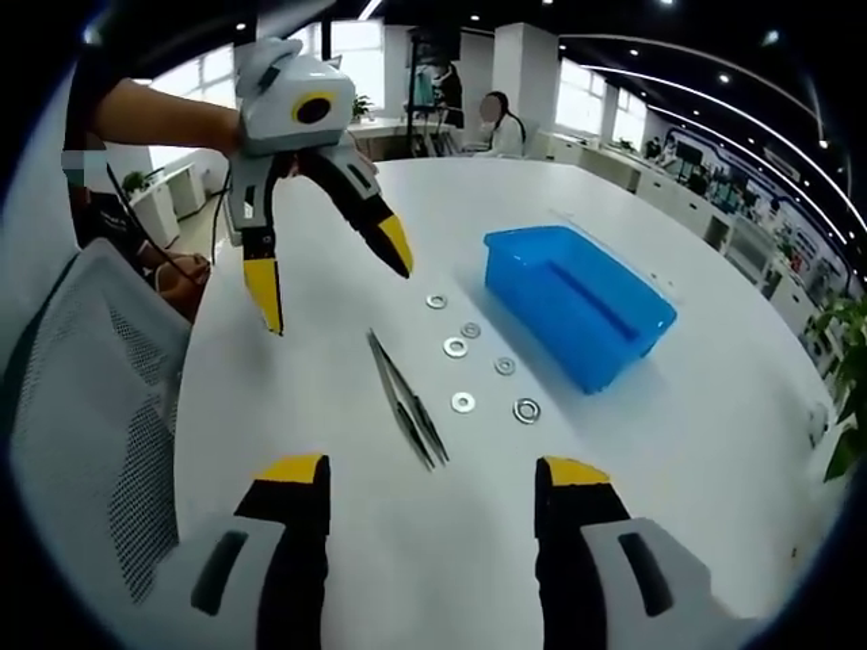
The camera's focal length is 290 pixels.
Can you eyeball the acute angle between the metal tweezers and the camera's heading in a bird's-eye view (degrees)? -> 31°
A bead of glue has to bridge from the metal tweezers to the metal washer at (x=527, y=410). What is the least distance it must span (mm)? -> 51 mm
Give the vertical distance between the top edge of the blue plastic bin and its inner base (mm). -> 50 mm
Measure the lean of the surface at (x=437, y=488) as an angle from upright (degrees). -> 90°
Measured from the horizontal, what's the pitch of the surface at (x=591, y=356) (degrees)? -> 89°
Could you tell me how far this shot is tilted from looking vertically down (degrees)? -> 46°
